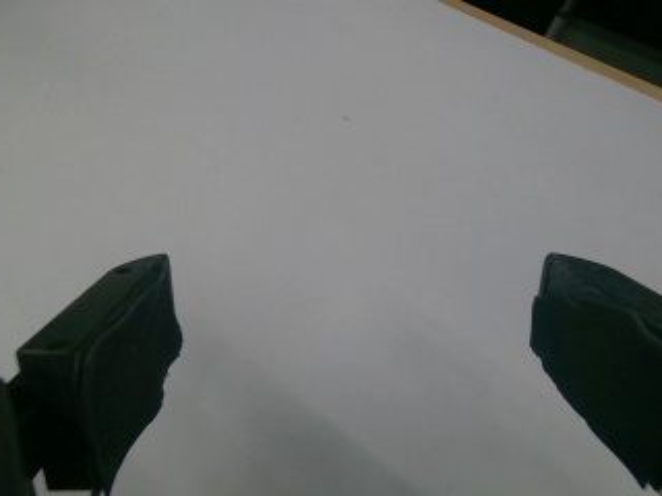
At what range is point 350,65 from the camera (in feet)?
0.919

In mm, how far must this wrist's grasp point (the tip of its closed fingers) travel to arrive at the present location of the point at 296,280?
50

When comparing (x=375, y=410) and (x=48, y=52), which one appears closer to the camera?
(x=375, y=410)

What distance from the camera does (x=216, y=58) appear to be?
25.1 centimetres

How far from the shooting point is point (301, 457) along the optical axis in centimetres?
12.0

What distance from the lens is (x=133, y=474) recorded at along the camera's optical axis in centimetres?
10.9

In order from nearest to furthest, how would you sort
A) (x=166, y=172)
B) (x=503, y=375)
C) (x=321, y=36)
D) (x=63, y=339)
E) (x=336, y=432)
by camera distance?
1. (x=63, y=339)
2. (x=336, y=432)
3. (x=503, y=375)
4. (x=166, y=172)
5. (x=321, y=36)

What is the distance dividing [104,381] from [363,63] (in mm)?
266

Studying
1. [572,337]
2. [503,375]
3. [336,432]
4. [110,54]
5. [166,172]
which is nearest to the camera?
[572,337]

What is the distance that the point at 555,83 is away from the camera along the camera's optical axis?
328 millimetres

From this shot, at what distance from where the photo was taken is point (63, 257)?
14.5 cm

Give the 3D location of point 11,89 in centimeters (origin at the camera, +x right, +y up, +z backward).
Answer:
(-14.5, 7.2, -19.6)

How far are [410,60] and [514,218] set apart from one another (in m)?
0.147

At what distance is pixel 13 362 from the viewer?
11.9 cm

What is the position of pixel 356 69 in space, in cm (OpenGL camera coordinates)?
(1.6, 11.0, -27.8)

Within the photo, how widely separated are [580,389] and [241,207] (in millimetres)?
131

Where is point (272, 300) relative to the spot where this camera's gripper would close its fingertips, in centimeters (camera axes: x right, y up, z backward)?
(-2.4, -0.9, -3.9)

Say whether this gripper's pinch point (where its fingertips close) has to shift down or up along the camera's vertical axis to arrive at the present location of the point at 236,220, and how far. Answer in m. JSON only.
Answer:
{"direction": "up", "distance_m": 0.019}

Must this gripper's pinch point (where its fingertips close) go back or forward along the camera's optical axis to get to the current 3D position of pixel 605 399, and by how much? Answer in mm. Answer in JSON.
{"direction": "back", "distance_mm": 34}

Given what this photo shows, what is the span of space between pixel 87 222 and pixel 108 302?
0.100 meters

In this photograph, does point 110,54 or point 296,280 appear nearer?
point 296,280

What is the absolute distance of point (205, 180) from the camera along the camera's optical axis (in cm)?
18.3

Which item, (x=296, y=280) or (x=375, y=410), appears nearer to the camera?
(x=375, y=410)

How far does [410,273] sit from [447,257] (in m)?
0.021

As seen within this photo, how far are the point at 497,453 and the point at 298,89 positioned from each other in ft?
0.650

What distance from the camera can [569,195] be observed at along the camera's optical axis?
0.770 ft

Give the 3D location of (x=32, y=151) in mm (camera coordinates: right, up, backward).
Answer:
(-119, 38, -173)
